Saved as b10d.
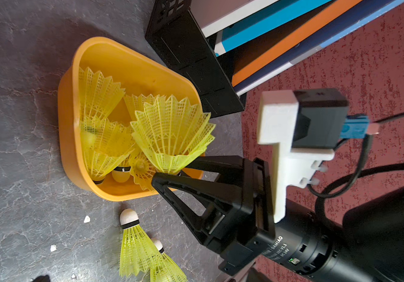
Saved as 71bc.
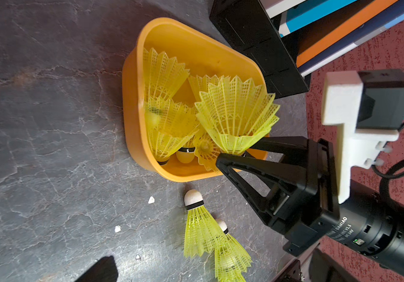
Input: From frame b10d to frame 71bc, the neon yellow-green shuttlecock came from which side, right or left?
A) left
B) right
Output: A
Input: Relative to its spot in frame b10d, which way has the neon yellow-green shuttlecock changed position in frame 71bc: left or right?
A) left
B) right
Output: B
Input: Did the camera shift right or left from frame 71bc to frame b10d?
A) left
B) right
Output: B
